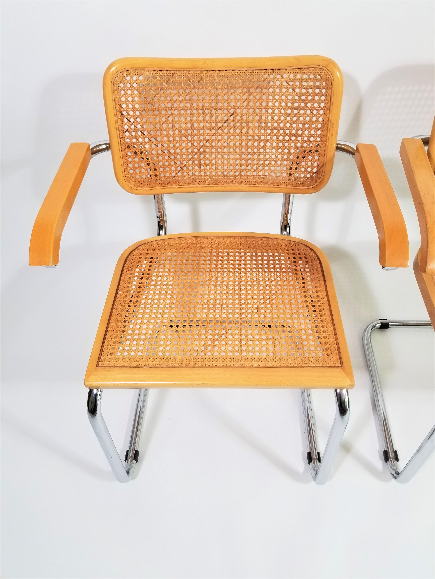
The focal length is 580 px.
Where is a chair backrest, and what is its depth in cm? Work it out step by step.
Location: (223, 124)
Edges: (108, 125), (338, 122)
Size in pixels = √((338 − 108)² + (125 − 122)²) = 230 px
True size ≈ 46.0 cm
Depth = focal length × true size / size in pixels = 580 × 46.0 / 230 = 116.0 cm
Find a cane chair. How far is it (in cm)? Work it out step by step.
Location: (221, 270)
Edges: (128, 479), (224, 59)
Size in pixels = √((224 − 128)² + (479 − 59)²) = 431 px
True size ≈ 83.7 cm
Depth = focal length × true size / size in pixels = 580 × 83.7 / 431 = 112.6 cm
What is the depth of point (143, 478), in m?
1.268
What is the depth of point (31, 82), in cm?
140.8
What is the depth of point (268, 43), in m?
1.334
